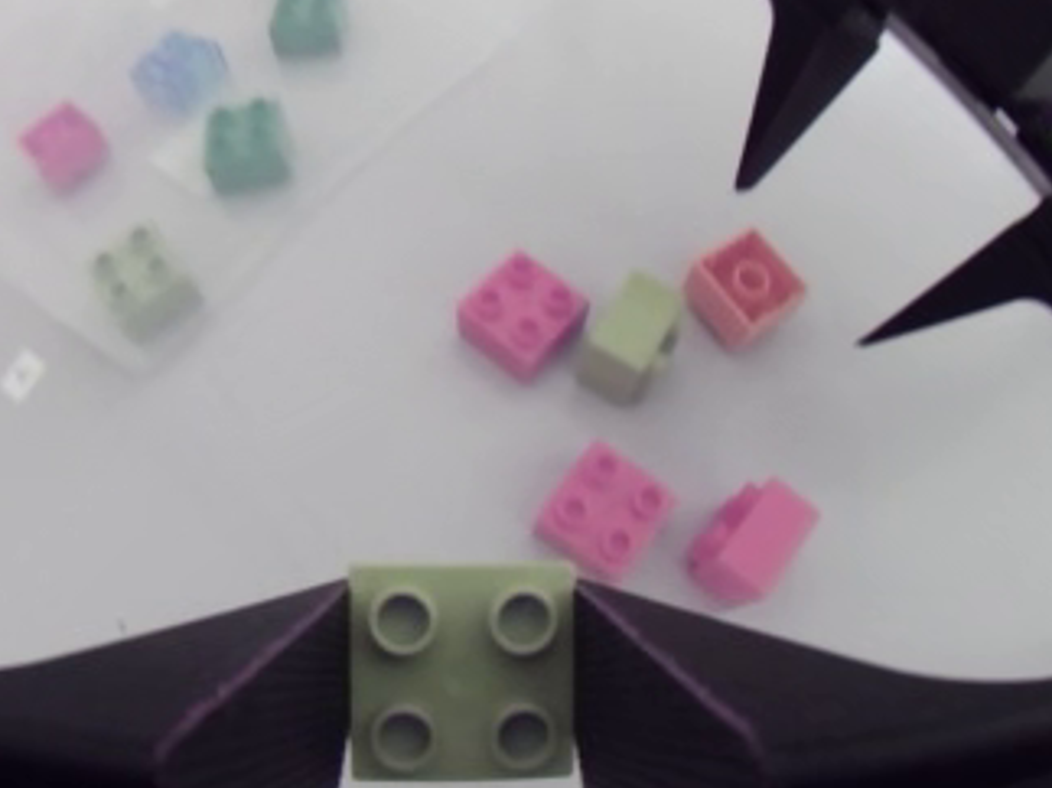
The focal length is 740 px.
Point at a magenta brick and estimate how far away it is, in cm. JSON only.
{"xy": [610, 503], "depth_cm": 21.2}
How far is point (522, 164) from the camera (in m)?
0.283
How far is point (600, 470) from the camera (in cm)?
21.5
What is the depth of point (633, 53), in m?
0.309
